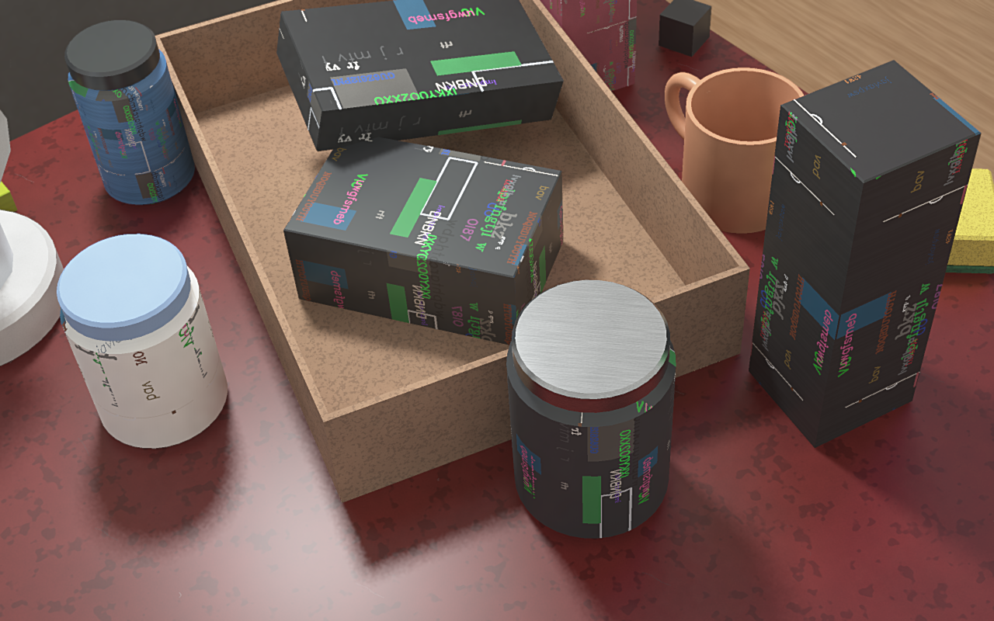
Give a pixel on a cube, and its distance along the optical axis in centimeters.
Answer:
(685, 26), 106.5 centimeters

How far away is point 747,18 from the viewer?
2.20m

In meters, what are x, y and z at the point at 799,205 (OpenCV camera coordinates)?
(0.156, -0.054, 0.739)

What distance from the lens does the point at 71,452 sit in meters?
0.86

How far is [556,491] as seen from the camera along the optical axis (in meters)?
0.77

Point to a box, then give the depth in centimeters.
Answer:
(856, 247), 71.1 centimeters

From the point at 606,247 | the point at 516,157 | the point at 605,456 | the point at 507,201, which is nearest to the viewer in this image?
the point at 605,456

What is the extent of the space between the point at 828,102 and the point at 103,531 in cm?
46.4

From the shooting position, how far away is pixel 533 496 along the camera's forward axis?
2.579 feet

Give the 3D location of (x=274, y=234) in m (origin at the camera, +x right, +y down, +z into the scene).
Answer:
(-0.151, -0.051, 0.970)

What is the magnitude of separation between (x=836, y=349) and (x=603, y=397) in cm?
14.5

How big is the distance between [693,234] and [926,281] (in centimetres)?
15.9

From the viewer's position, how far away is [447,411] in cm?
80.3

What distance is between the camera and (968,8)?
2185 mm

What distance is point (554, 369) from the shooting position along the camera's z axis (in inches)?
28.22

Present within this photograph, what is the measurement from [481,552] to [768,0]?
1.61m

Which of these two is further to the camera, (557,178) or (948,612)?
(557,178)

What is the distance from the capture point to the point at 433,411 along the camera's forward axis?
79.9cm

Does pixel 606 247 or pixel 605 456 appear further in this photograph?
pixel 606 247
